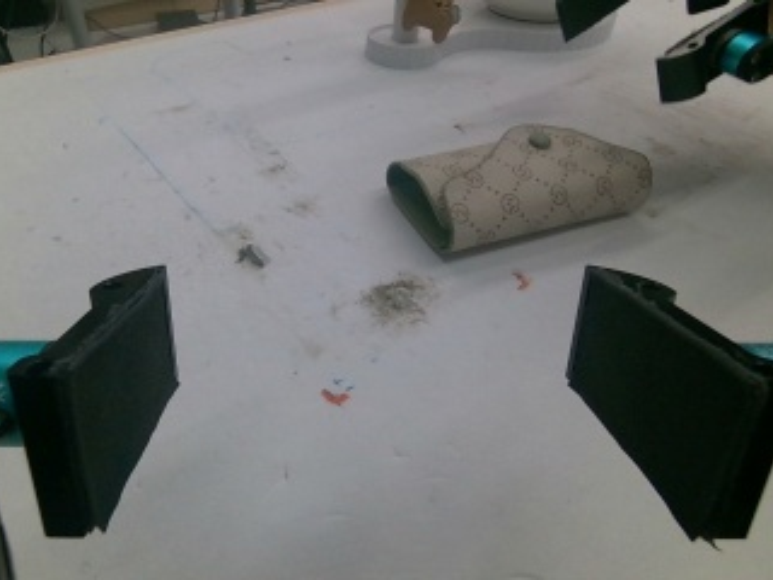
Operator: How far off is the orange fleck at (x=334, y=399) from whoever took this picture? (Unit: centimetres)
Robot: 17.7
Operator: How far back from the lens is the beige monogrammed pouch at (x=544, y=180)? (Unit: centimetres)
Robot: 22.9
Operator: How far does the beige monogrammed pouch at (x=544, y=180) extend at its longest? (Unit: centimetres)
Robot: 11.3
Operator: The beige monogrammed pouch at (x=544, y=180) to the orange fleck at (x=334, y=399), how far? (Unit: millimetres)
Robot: 136
